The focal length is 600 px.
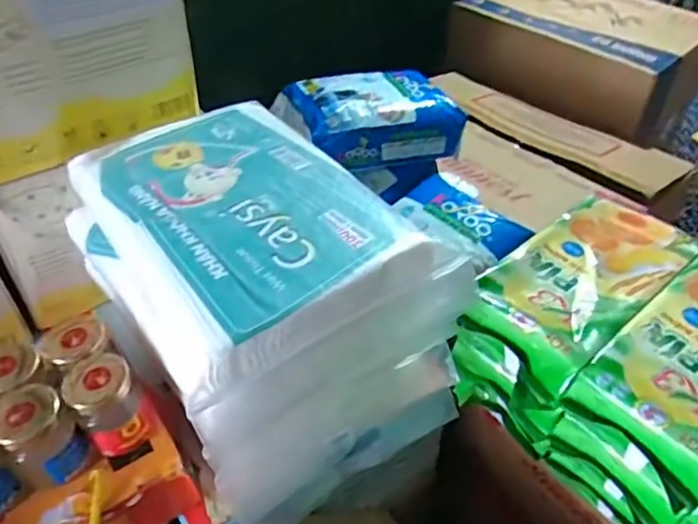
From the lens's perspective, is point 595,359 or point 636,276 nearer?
point 595,359

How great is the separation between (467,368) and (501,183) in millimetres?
465

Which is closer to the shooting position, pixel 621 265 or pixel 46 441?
pixel 46 441

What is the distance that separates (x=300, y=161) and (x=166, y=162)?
4.74 inches

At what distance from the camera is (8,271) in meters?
0.605

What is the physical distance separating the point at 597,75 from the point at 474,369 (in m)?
0.715

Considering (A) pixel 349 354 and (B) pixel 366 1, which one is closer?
(A) pixel 349 354

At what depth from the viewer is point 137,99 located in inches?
23.29

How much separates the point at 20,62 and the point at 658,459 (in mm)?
582

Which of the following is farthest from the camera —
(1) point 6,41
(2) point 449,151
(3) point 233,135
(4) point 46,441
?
(2) point 449,151

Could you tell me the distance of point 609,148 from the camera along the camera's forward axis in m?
0.964

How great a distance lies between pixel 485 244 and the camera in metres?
0.719

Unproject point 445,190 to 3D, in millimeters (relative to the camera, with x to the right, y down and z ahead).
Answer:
(126, -93, 788)

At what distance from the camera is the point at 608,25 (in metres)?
1.101

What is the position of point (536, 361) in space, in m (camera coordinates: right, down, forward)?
(0.146, 0.077, 0.469)

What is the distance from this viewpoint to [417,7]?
122.8cm

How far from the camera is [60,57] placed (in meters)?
0.524

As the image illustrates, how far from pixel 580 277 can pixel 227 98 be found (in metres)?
0.991

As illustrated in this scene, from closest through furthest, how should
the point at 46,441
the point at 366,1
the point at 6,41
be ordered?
1. the point at 46,441
2. the point at 6,41
3. the point at 366,1

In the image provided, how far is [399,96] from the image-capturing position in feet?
2.634

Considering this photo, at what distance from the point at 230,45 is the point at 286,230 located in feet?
3.029

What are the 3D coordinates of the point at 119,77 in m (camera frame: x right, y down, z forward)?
(-0.216, -0.174, 0.567)

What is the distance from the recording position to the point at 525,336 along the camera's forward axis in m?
0.471
